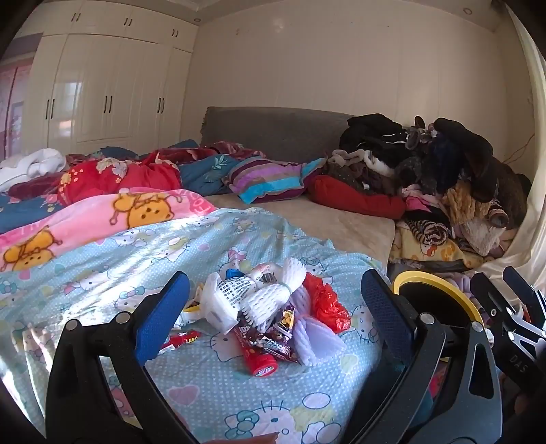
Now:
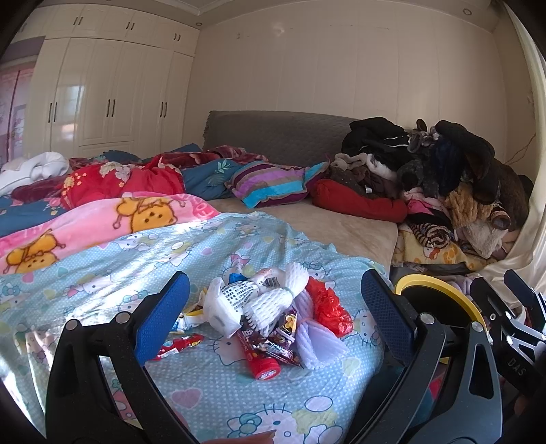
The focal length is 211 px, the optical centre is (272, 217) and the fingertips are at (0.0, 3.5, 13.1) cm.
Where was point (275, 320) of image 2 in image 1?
[272, 316]
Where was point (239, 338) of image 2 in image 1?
[236, 334]
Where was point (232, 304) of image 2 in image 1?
[229, 300]
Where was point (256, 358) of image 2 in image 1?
[253, 354]
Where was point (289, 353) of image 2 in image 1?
[286, 350]
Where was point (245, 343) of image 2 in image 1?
[242, 339]
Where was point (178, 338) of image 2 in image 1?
[174, 335]
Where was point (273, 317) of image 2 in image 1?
[270, 313]
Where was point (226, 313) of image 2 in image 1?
[223, 309]
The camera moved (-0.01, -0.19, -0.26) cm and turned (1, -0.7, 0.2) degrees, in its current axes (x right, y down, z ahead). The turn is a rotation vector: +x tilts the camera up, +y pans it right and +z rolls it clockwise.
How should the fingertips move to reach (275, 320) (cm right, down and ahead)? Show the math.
Match in image 1: (272, 316)
Lens distortion: small
With the camera's turn undone = (272, 316) rotated by (-1, 0.7, -0.2) degrees = (275, 321)
Disparity in y = 321 - 320 = 1 px, too small to triangulate
Depth by eye ≈ 26.6 cm
Right of the camera ≈ 0.3 cm
Down from the camera ≈ 14.2 cm
From the fingertips = (right, down, depth) - fingertips = (0.3, 14.2, 26.6) - (0.0, 3.5, 13.1) = (0.3, 10.7, 13.5) cm
If I closed now, would that point be between the fingertips? no
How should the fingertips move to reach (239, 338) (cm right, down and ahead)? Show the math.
Match in image 1: (236, 334)
Lens distortion: too large to triangulate
Depth by eye ≈ 25.8 cm
Right of the camera ≈ -4.7 cm
Down from the camera ≈ 16.9 cm
From the fingertips = (right, down, depth) - fingertips = (-4.7, 16.9, 25.8) - (0.0, 3.5, 13.1) = (-4.7, 13.4, 12.7) cm
If I closed now, would that point be between the fingertips? no
